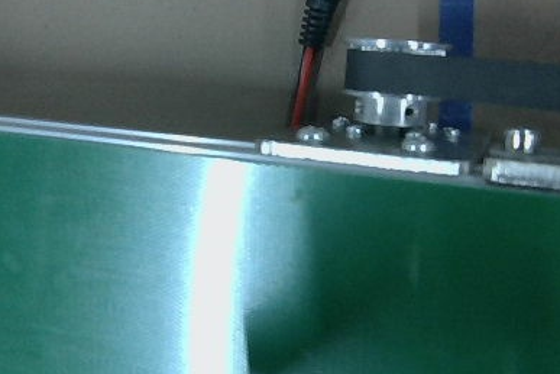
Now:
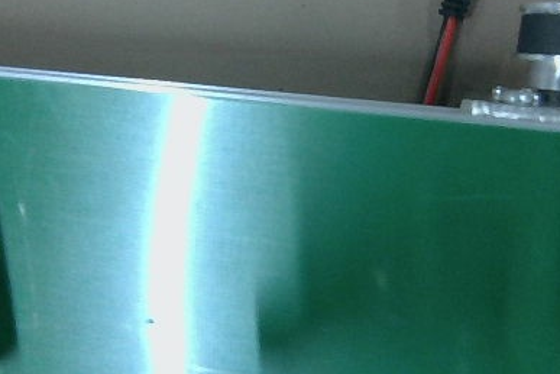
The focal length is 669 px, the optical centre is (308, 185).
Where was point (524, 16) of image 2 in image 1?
[349, 52]
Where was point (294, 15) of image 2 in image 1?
[172, 45]
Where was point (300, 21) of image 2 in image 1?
[177, 50]
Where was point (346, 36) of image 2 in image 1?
[220, 65]
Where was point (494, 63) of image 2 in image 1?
hidden
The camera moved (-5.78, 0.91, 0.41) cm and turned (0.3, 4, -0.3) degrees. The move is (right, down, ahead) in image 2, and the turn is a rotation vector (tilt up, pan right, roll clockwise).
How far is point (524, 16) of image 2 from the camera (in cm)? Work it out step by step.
Same point in image 1: (349, 52)
Lens distortion: small
With the camera's turn undone = (349, 52) rotated by (-0.3, -4, 0.3) degrees = (303, 56)
Disparity in x = 303 − 524 = -221 px
Pixels from centre = 303 − 308 = -5 px
Depth = (focal length × move right − pixels from centre × move ahead) ÷ disparity = (669 × (-5.78) − (-5) × 0.41) ÷ (-221) = (-3866.82 − (-2.05)) ÷ (-221) = -3864.77 ÷ (-221) = 17.5 cm
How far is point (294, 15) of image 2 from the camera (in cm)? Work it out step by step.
Same point in image 1: (172, 45)
Lens distortion: small
With the camera's turn undone = (172, 45) rotated by (-0.3, -4, 0.3) degrees = (124, 45)
Disparity in x = 124 − 294 = -170 px
Pixels from centre = 124 − 308 = -184 px
Depth = (focal length × move right − pixels from centre × move ahead) ÷ disparity = (669 × (-5.78) − (-184) × 0.41) ÷ (-170) = (-3866.82 − (-75.44)) ÷ (-170) = -3791.38 ÷ (-170) = 22.3 cm
